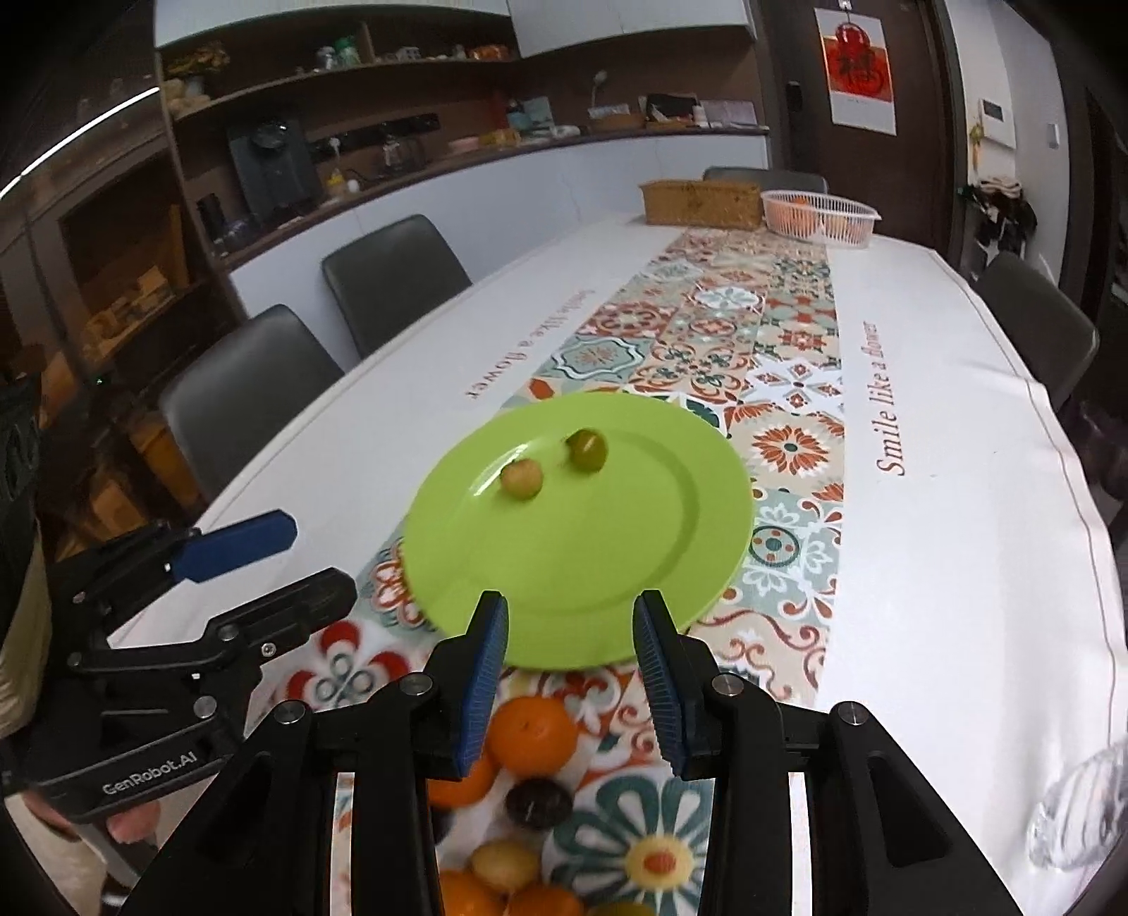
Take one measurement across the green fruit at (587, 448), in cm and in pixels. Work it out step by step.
Actual span ~ 2.9 cm
Edges: (583, 429), (593, 471)
Apparent span = sqrt((593 - 583)**2 + (471 - 429)**2) = 43 px
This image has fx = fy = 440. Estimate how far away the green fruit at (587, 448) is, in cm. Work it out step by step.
Depth = focal length * actual span / apparent span = 440 * 2.9 / 43 = 29.7 cm
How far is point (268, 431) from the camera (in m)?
0.71
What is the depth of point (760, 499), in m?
0.26
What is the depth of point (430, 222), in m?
1.01
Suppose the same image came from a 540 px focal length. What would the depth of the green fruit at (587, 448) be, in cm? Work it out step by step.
Depth = focal length * actual span / apparent span = 540 * 2.9 / 43 = 36.4 cm
